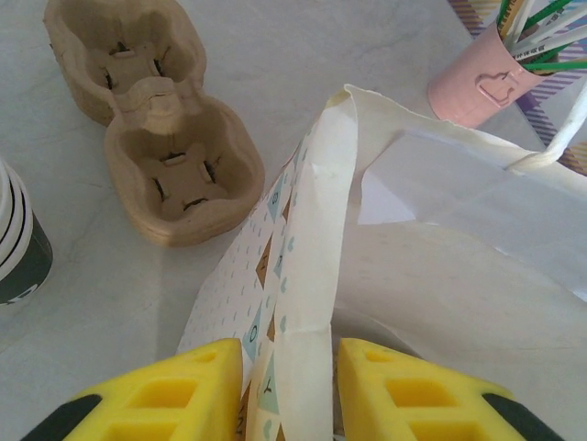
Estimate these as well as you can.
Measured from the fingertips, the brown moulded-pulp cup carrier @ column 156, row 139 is 0.236 metres away.
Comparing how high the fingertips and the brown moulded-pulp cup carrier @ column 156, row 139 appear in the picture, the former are lower.
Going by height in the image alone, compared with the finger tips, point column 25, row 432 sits lower.
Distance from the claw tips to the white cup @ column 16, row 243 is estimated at 0.170 metres.
